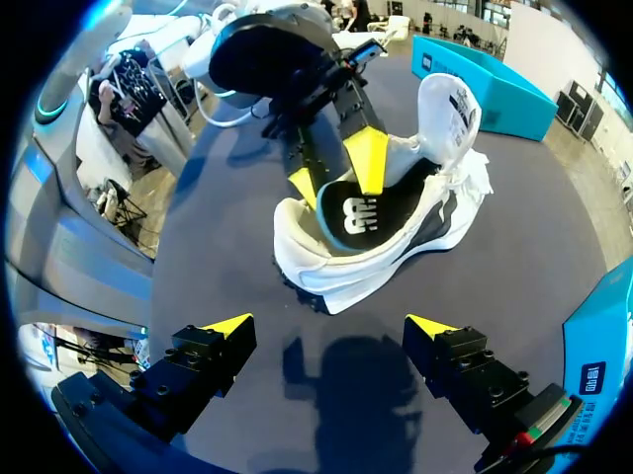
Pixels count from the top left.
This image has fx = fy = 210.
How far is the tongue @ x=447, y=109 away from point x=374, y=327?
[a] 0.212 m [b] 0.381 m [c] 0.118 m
[a] 0.212 m
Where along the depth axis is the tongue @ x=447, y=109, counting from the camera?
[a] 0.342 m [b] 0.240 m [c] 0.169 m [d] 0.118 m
[d] 0.118 m
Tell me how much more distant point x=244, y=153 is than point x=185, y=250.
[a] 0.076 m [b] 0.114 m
[a] 0.076 m
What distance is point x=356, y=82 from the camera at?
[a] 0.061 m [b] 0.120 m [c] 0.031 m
[b] 0.120 m
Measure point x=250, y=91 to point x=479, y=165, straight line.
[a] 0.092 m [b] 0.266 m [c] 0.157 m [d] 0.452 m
[b] 0.266 m
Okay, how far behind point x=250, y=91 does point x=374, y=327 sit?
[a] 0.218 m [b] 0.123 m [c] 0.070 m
[c] 0.070 m
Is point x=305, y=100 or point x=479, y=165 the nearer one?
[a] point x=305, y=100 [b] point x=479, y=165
[a] point x=305, y=100
